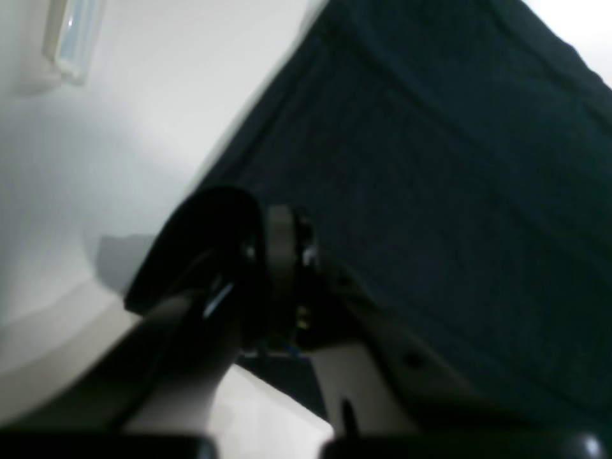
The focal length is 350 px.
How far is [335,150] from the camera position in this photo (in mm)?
216

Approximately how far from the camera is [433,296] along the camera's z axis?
0.224 metres

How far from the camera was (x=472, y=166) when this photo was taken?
0.824ft

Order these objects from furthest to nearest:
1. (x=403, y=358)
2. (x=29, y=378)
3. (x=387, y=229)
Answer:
1. (x=387, y=229)
2. (x=29, y=378)
3. (x=403, y=358)

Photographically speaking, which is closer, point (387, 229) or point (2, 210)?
point (2, 210)

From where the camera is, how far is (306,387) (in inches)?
7.21

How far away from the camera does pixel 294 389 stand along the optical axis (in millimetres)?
181

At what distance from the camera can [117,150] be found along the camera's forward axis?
16.4 cm

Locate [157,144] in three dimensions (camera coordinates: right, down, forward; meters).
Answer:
(-0.076, -0.044, 0.171)

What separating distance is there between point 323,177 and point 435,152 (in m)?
0.084

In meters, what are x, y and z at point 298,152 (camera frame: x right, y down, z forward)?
(-0.005, -0.046, 0.209)

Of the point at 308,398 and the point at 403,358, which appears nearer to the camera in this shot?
the point at 403,358

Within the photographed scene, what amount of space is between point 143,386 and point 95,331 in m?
0.119

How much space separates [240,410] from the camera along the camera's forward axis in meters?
0.171

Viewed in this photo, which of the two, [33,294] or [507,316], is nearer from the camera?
[33,294]

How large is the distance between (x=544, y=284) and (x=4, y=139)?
1.084 feet

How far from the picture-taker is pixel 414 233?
0.744ft

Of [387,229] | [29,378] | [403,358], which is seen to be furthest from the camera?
[387,229]

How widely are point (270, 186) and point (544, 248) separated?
200 mm

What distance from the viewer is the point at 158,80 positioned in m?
0.176

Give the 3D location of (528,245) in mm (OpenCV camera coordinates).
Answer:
(153, 11, 255)

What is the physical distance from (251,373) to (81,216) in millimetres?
114

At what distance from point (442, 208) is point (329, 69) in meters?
0.115
